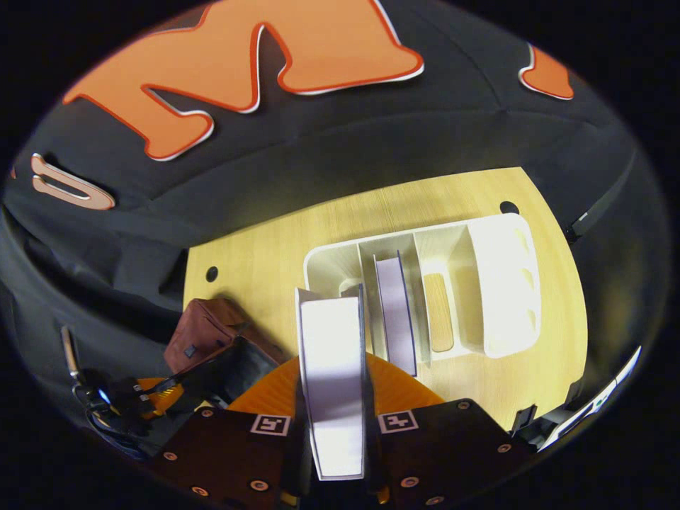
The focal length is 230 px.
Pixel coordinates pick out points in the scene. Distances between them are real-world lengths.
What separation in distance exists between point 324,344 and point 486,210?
1.813ft

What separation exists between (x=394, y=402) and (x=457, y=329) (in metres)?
0.388

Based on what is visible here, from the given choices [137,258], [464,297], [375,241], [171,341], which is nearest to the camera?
[375,241]

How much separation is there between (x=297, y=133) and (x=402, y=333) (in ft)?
1.015

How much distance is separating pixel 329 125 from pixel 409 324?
11.58 inches

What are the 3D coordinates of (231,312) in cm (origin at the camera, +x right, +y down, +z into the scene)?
(-25.6, 15.4, 48.6)

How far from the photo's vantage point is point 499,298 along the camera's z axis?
0.263m

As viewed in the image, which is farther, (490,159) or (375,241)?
(490,159)

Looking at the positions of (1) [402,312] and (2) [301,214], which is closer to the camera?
(1) [402,312]

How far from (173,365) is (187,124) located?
0.621 meters

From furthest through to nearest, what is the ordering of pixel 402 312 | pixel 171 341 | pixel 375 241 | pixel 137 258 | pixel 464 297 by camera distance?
1. pixel 137 258
2. pixel 171 341
3. pixel 464 297
4. pixel 375 241
5. pixel 402 312

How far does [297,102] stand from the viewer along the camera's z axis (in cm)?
20.4

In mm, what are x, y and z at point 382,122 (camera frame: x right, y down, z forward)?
(62, -206, 263)

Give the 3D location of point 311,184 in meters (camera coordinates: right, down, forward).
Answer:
(-0.054, -0.155, 0.423)

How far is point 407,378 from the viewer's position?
99 mm

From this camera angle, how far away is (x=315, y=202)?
0.513 m

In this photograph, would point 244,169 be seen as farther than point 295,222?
No

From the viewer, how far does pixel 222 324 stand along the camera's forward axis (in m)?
0.426

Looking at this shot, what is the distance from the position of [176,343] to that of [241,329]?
0.224 m

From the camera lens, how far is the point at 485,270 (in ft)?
0.905

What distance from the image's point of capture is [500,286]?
0.874ft

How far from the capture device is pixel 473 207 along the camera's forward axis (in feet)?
1.592

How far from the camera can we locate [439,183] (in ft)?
1.740
